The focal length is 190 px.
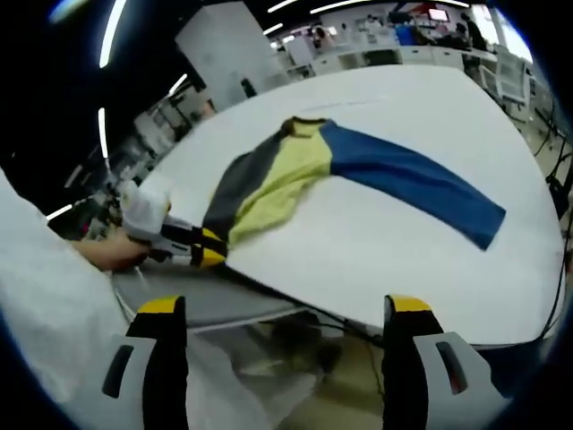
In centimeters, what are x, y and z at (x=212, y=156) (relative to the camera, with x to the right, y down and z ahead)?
(-29.9, -24.7, 73.6)

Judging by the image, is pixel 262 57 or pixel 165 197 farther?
pixel 262 57

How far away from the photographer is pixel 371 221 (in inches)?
9.60

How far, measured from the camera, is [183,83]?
3.739m

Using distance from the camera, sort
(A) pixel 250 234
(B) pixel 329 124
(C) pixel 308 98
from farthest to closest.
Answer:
(C) pixel 308 98 → (B) pixel 329 124 → (A) pixel 250 234

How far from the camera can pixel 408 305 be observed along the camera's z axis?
0.265ft

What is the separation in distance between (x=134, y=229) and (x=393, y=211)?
363mm

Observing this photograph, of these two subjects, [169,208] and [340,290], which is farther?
[169,208]

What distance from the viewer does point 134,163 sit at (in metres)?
4.208

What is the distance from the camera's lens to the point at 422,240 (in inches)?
7.50

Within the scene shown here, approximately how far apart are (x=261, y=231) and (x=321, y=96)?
2.111ft

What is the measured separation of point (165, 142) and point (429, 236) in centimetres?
639.1

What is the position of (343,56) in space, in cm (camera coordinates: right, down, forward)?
(78.0, -207.3, 175.9)

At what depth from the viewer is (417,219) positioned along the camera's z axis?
0.686 feet

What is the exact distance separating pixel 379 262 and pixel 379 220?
0.202 feet

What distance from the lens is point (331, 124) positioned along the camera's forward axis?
0.424 m

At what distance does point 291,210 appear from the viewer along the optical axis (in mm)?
321

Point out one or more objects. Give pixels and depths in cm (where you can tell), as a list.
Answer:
- floor (350,376)
- white sleeve (45,313)
- table (376,242): 22.3 cm
